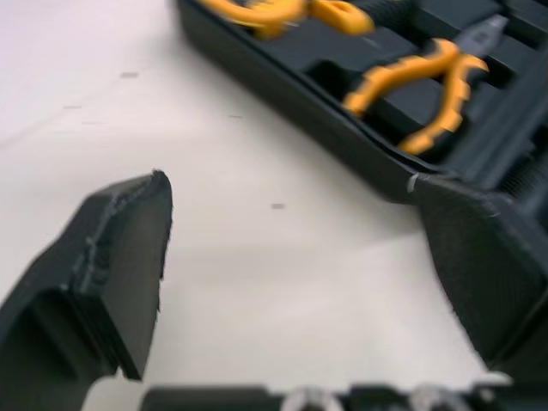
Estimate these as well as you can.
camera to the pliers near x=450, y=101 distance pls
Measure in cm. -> 19.7 cm
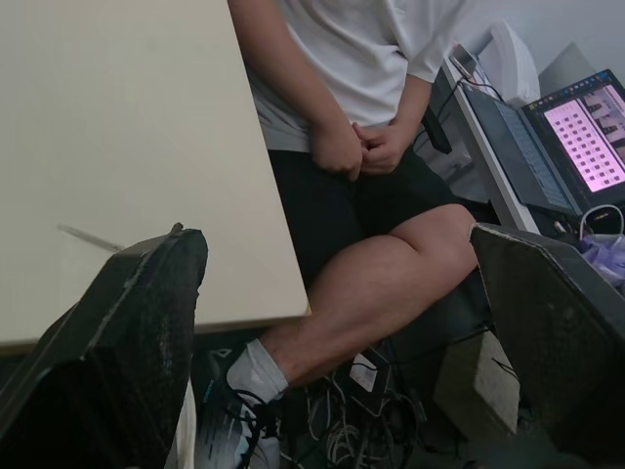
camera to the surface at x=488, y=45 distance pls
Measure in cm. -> 112.5 cm
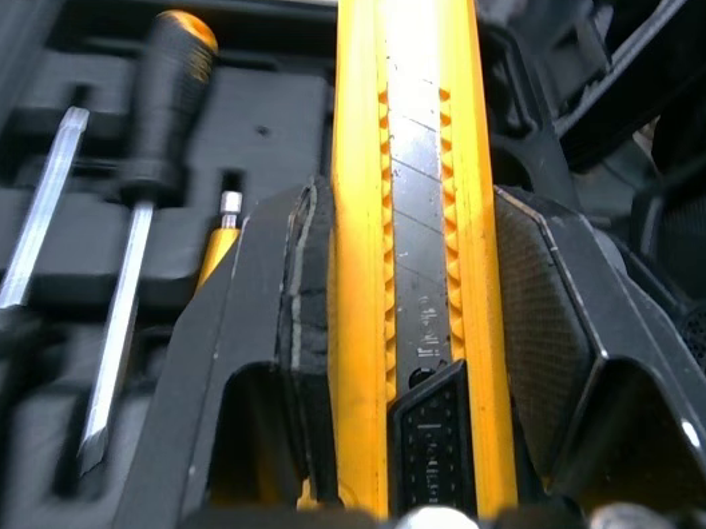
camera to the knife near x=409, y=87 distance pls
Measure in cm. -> 9.8 cm
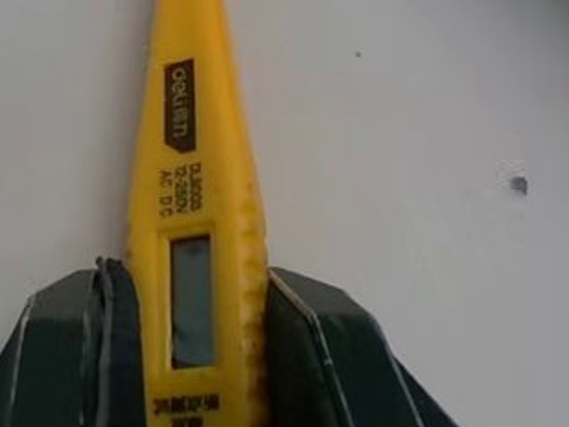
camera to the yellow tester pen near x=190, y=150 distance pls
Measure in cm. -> 10.1 cm
